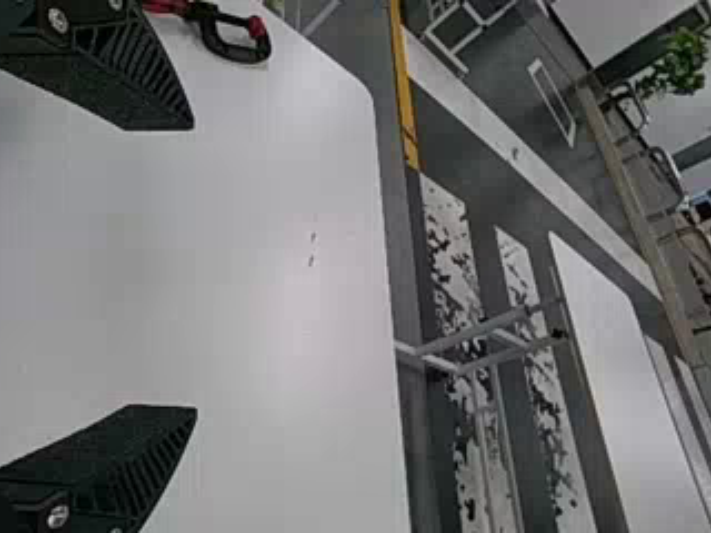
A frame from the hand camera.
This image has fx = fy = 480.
Q1. Camera distance of the clamp at pixel column 209, row 36?
[A] 2.77 m
[B] 5.89 m
[C] 0.61 m
[D] 1.30 m
A1. C

Q2. How far off is the spot at column 143, row 245 from whoever took this picture?
[A] 0.26 m
[B] 0.78 m
[C] 0.45 m
[D] 1.35 m
A2. C

Q3. What is the distance between the camera and the spot at column 481, row 180?
[A] 3.12 m
[B] 5.64 m
A3. A

